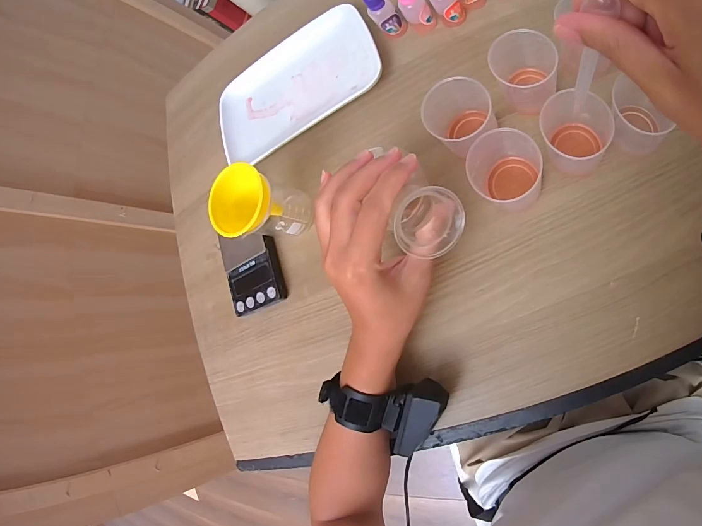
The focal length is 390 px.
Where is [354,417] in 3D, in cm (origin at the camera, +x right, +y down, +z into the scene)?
(0.0, 12.2, 29.0)

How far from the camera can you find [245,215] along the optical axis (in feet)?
1.045

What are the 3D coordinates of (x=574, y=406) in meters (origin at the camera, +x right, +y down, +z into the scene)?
(0.179, 0.120, 0.264)

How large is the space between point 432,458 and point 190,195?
846 millimetres

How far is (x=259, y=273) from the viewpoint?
0.409 meters

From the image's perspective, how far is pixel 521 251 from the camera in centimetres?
29.4

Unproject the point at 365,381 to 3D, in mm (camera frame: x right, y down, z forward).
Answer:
(9, 90, 286)

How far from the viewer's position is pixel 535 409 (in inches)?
10.99

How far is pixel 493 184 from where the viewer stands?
0.991 ft

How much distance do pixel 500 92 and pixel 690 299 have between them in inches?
9.50

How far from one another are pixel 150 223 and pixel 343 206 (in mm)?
590

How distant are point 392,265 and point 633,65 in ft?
0.616

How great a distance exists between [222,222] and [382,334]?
6.79 inches

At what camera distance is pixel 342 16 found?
36.9 cm

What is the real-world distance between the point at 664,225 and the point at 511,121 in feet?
0.527

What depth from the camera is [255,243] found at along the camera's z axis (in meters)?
0.410

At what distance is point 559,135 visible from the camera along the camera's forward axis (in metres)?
0.275

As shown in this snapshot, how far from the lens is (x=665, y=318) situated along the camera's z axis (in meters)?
0.228
